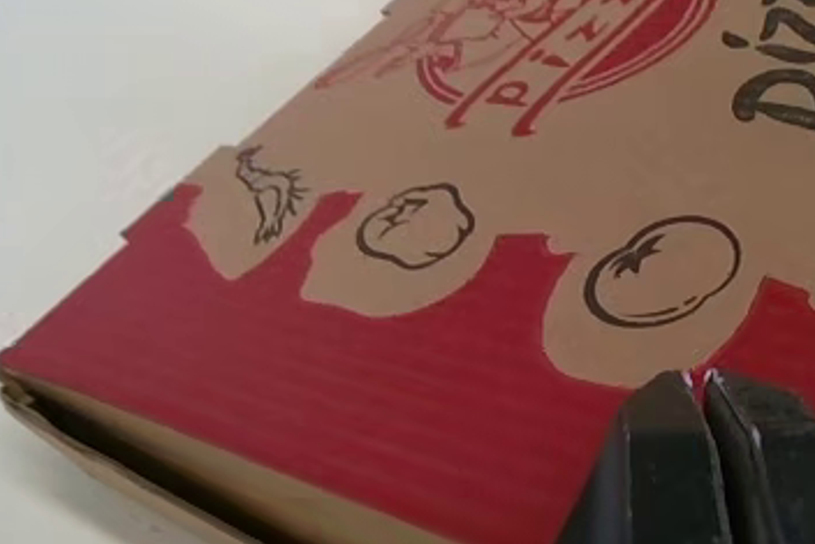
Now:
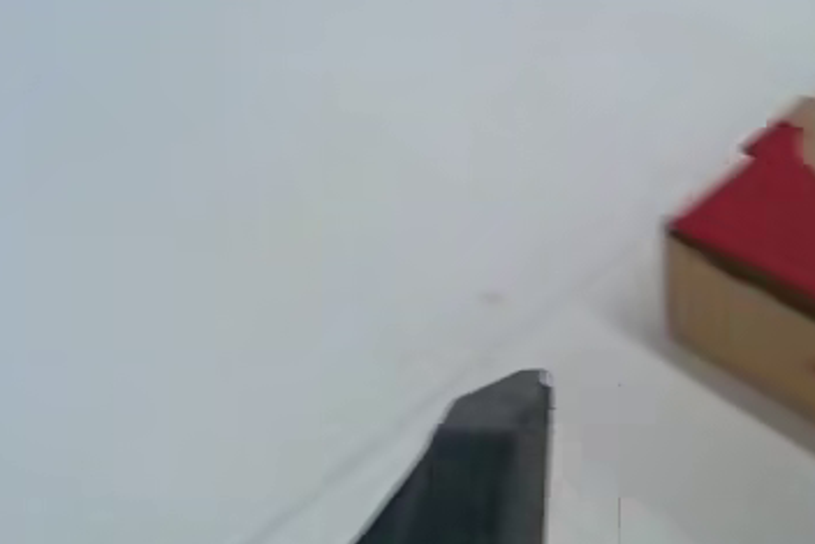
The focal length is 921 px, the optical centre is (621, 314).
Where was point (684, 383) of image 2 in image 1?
[77, 539]
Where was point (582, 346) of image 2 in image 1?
out of view
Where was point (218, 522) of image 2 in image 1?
out of view
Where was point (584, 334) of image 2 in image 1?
out of view
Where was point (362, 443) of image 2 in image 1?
out of view
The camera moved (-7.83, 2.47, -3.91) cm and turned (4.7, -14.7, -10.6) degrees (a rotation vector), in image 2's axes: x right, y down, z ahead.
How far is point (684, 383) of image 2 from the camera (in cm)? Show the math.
Match in image 1: (77, 539)
Lens distortion: small
Without the rotation = (77, 539) rotated by (-4.7, 14.7, 10.6) degrees = (317, 516)
Shift in x = 317 - 684 = -367 px
Pixels from centre = 317 - 621 = -304 px
Depth = (focal length * move right - pixels from centre * move ahead) / shift = (921 * (-7.83) - (-304) * (-3.91)) / (-367) = (-7211.43 - 1188.64) / (-367) = -8400.07 / (-367) = 22.9 cm
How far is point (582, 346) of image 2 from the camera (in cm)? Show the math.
Match in image 1: out of view, so can't triangulate
Depth ≈ 23.5 cm
